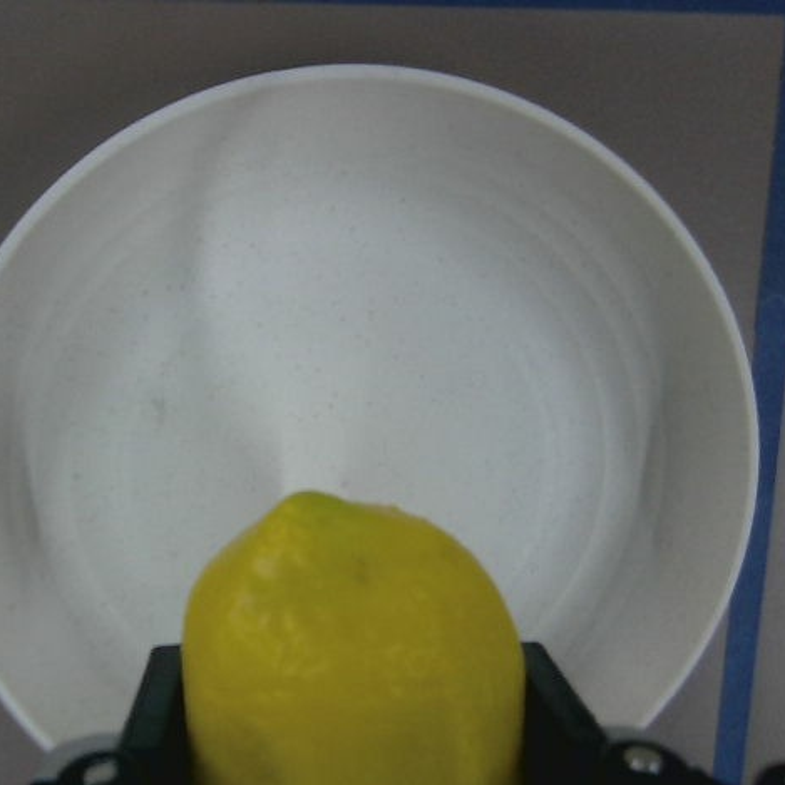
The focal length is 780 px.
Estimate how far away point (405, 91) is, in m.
0.170
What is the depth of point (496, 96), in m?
0.169
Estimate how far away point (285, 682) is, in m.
0.128
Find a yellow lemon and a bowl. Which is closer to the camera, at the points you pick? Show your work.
Yellow lemon: at (354, 651), depth: about 12.9 cm
Bowl: at (372, 283), depth: about 19.8 cm
Comparison: 12.9 < 19.8
Closer to the camera: yellow lemon
